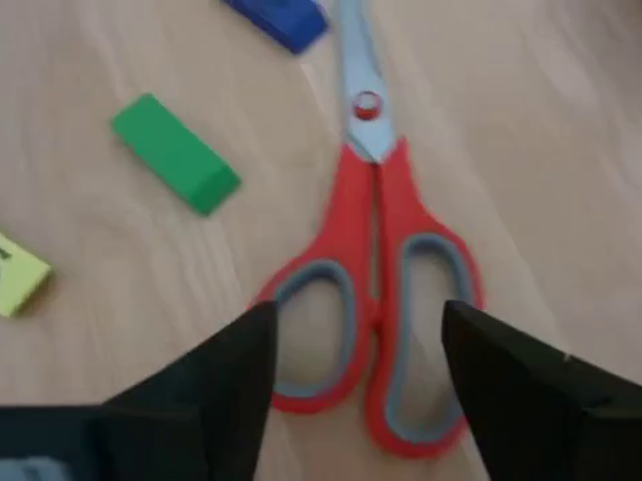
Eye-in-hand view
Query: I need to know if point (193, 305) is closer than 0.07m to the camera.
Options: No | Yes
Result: No
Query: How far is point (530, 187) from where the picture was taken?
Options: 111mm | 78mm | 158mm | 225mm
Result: 158mm
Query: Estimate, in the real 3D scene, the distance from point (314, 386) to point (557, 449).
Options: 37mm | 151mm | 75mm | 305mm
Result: 75mm
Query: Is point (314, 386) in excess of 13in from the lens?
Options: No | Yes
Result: No
